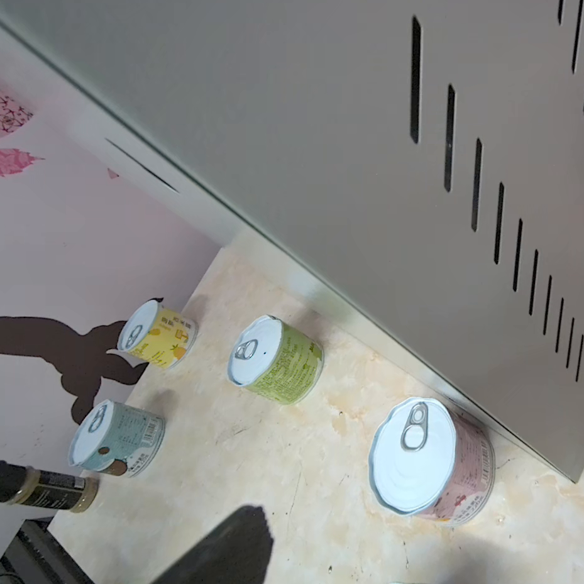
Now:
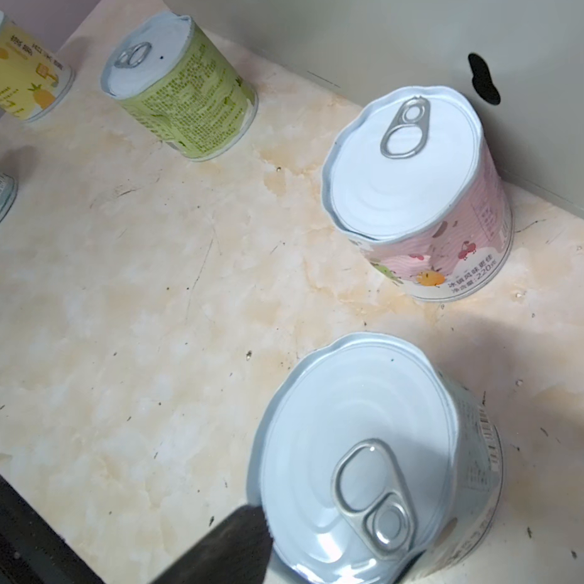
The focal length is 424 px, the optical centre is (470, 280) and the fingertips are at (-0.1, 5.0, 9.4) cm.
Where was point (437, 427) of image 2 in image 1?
out of view
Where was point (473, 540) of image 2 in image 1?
out of view
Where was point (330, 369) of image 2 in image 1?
out of view
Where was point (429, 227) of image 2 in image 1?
[431, 503]
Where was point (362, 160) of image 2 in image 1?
[390, 450]
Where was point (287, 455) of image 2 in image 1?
out of view
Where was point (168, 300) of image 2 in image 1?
[273, 523]
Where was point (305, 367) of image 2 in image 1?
out of view
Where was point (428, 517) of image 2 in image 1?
out of view
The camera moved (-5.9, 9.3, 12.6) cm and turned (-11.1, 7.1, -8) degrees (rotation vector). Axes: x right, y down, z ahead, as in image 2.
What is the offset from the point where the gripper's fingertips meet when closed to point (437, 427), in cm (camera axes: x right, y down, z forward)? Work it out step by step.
Same point in image 1: out of view, so can't triangulate
Depth by eye ≈ 13.1 cm
Right of the camera ≈ -1.0 cm
Down from the camera ≈ 4.3 cm
Offset = (right, down, depth) - fingertips = (-1.0, 4.3, 13.1) - (-0.1, 5.0, 9.4) = (-0.9, -0.7, 3.7) cm
If I closed now, would that point be between the fingertips? no
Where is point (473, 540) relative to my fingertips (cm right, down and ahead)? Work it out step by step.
Same point in image 1: out of view, so can't triangulate
Depth by eye ≈ 15.8 cm
Right of the camera ≈ 0.1 cm
Down from the camera ≈ 9.1 cm
Offset = (right, down, depth) - fingertips = (0.1, 9.1, 15.8) - (-0.1, 5.0, 9.4) = (0.2, 4.1, 6.4) cm
If I closed now, would that point be between the fingertips? no
